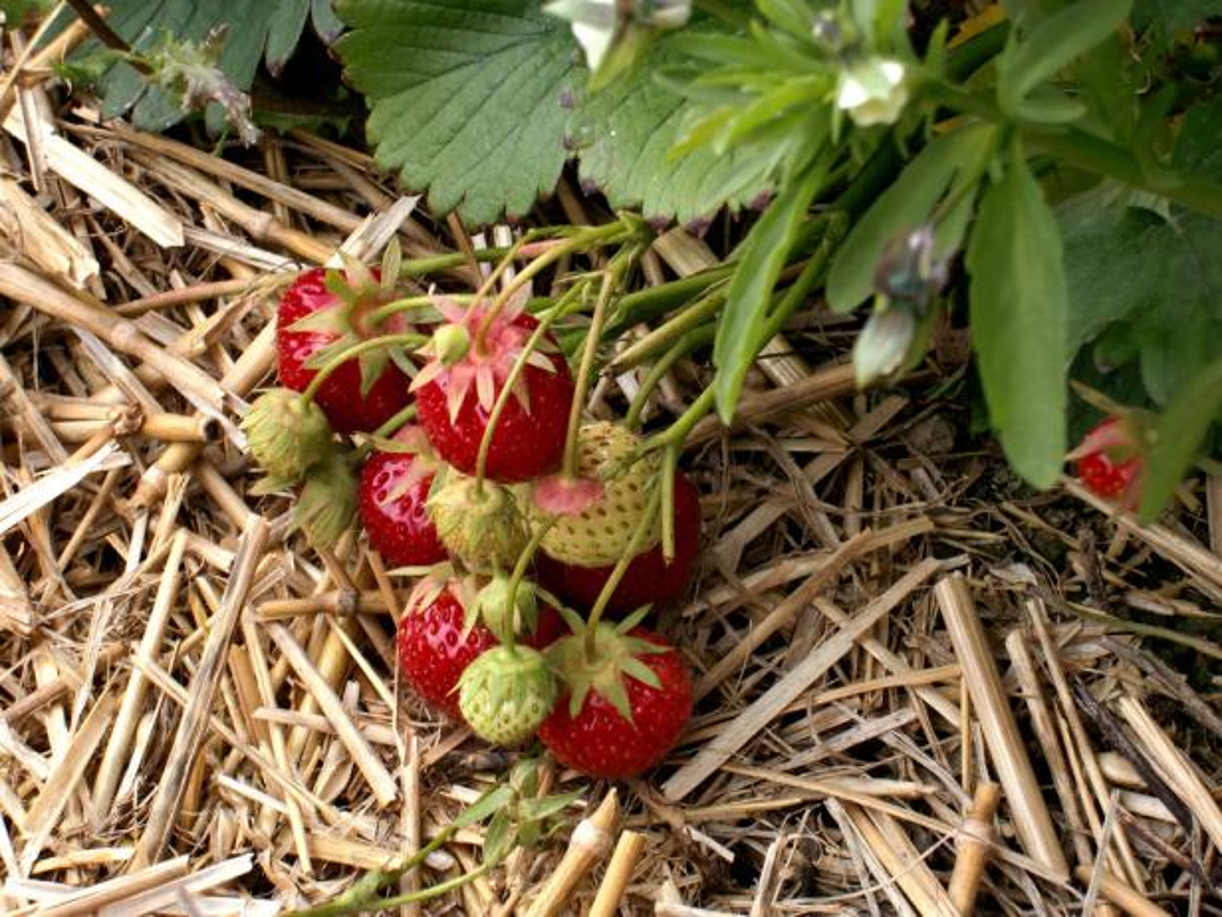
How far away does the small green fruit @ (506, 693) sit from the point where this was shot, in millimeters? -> The camera is 493 millimeters from the small green fruit @ (506, 693).
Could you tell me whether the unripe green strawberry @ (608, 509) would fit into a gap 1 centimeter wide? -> no
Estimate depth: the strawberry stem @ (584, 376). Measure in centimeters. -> The camera is 48.5 centimeters from the strawberry stem @ (584, 376).
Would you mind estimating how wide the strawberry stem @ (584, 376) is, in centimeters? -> 0.2 centimeters or so.
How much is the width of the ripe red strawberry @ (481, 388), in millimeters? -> 30 millimeters wide.
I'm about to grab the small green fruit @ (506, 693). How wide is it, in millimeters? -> My estimate is 20 millimeters.
